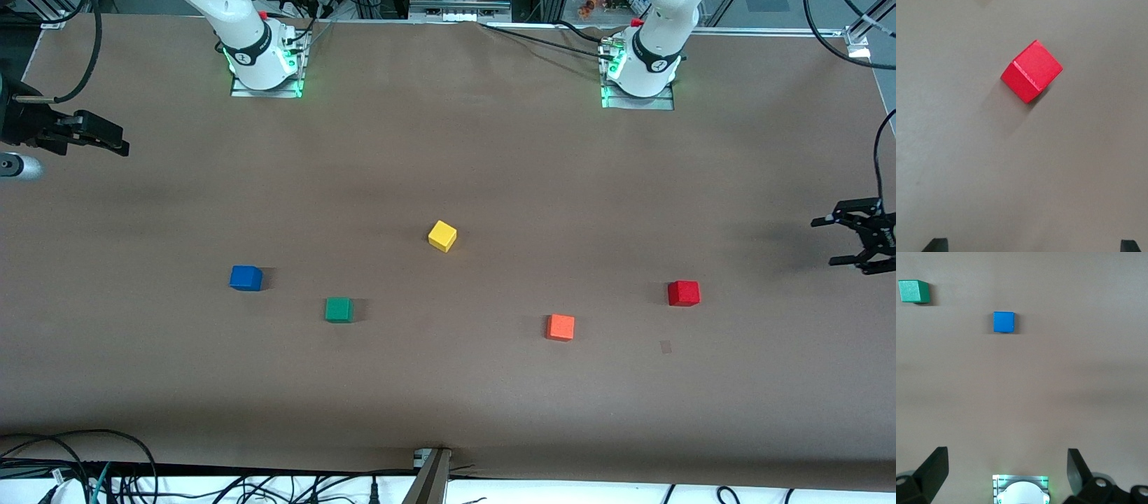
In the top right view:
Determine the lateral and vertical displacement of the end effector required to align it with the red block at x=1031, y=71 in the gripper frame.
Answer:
1.5 centimeters left, 12.2 centimeters up
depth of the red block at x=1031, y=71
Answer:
34.2 centimeters
